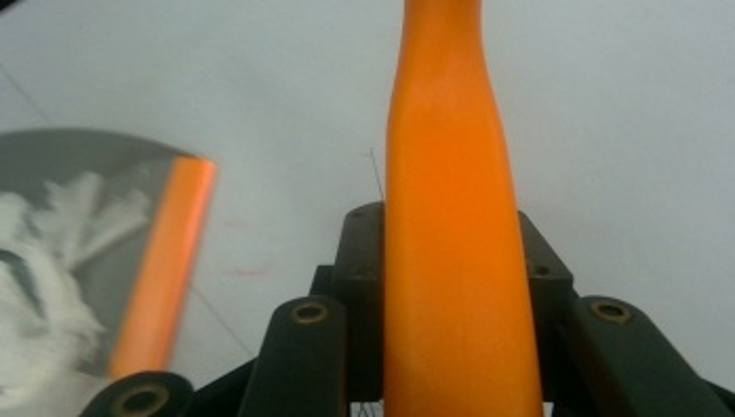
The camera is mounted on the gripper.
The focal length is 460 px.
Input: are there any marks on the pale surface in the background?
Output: yes, there are some faint reddish marks and thin dark lines on it.
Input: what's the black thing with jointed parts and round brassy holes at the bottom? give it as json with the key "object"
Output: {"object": "robot gripper"}
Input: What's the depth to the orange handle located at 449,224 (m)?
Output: approx. 0.079 meters
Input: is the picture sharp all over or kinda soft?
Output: it's kinda soft, with the left side looking especially blurry.
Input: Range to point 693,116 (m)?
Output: approx. 0.177 meters
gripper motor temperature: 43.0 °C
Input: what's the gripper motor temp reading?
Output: 43.0 °c
